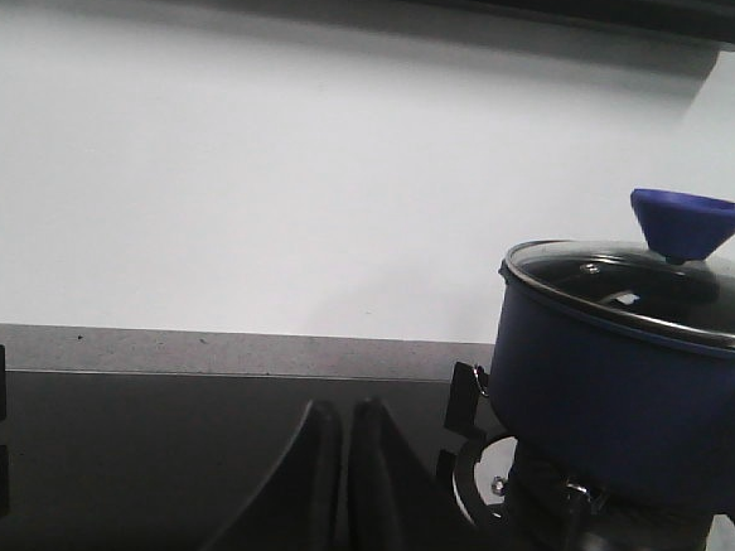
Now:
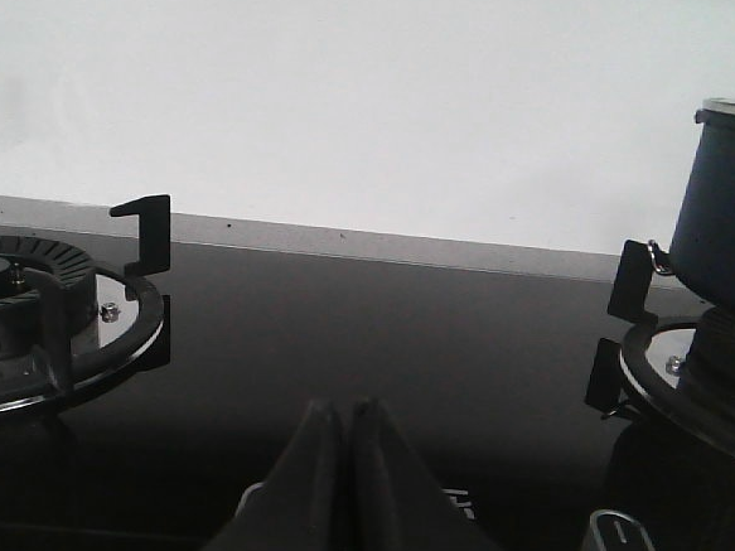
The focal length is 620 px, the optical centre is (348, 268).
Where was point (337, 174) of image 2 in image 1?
[194, 281]
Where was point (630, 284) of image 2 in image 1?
[460, 405]
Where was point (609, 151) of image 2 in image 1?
[449, 252]
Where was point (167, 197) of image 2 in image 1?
[0, 347]
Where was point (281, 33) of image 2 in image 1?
[129, 149]
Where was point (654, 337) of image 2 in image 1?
[485, 450]
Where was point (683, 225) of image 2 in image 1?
[496, 365]
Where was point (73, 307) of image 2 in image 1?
out of view
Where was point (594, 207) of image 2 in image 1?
[439, 301]
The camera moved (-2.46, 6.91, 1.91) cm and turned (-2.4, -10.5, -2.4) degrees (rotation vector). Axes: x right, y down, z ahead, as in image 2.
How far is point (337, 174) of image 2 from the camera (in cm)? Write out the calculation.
Same point in image 1: (194, 281)
Lens distortion: small
Corrected for the turn = (194, 281) rotated by (2.4, 10.5, 2.4) degrees = (311, 251)
Parallax in y = 251 - 174 = 77 px
Pixels from centre = 251 - 268 = -17 px
Depth = (focal length * move down - pixels from centre * move ahead) / parallax = (620 * 6.91 - (-17) * 1.91) / 77 = (4284.2 - (-32.47)) / 77 = 4316.67 / 77 = 56.1 cm
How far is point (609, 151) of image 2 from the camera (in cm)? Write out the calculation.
Same point in image 1: (449, 252)
Lens distortion: small
Corrected for the turn = (449, 252) rotated by (2.4, 10.5, 2.4) degrees = (572, 231)
Parallax in y = 231 - 151 = 80 px
Pixels from centre = 231 - 268 = -37 px
Depth = (focal length * move down - pixels from centre * move ahead) / parallax = (620 * 6.91 - (-37) * 1.91) / 80 = (4284.2 - (-70.67)) / 80 = 4354.87 / 80 = 54.4 cm
